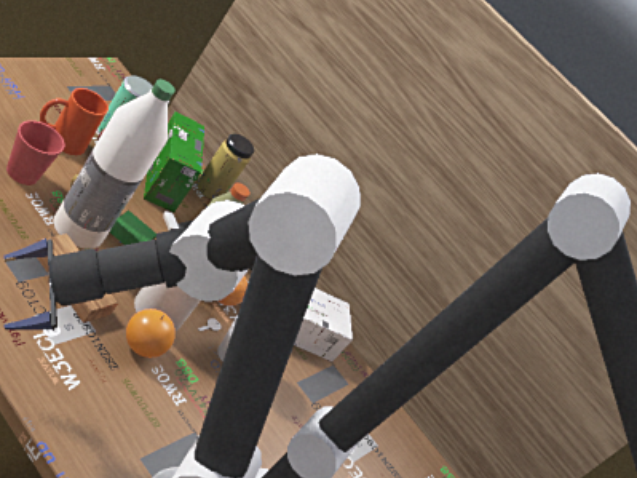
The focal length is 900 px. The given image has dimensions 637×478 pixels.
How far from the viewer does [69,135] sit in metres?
1.57

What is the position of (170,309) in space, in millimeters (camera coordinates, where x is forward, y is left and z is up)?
(1387, 229, -108)

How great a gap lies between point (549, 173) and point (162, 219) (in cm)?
72.4

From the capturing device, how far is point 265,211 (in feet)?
2.90

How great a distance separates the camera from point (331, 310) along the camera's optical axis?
1604 mm

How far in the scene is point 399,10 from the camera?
182.8cm

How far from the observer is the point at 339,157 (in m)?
1.97

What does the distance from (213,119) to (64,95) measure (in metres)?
0.50

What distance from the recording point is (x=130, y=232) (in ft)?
4.90

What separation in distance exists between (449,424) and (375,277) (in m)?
0.34

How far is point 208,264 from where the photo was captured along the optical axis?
1.08 metres

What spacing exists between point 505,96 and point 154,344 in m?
0.84

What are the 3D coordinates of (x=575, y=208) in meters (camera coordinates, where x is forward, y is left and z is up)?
(0.919, -0.258, 0.030)

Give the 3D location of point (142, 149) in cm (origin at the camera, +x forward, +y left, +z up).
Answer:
(133.1, 26.1, 13.3)

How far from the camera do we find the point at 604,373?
1.71 m

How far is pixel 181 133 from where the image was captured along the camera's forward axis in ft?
5.40
